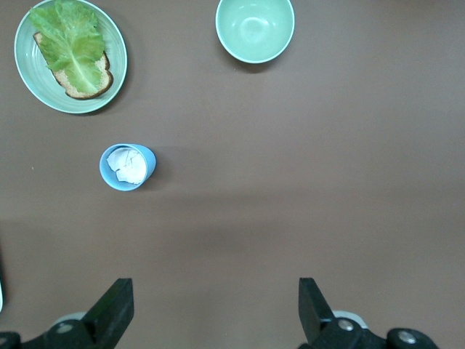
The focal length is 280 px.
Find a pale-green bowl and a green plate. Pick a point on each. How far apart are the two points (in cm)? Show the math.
Pale-green bowl: pixel (255, 28), depth ~ 51.9 cm
Green plate: pixel (35, 75), depth ~ 52.3 cm
Offset in the image plane ~ 42.1 cm
Depth offset = 52.3 - 51.9 = 0.4 cm
Distance = sqrt(offset in the image plane**2 + depth offset**2) = sqrt(42.1**2 + 0.4**2) = 42.1 cm
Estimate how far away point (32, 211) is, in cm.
58.1
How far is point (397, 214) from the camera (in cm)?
59.9
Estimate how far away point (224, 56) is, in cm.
53.7
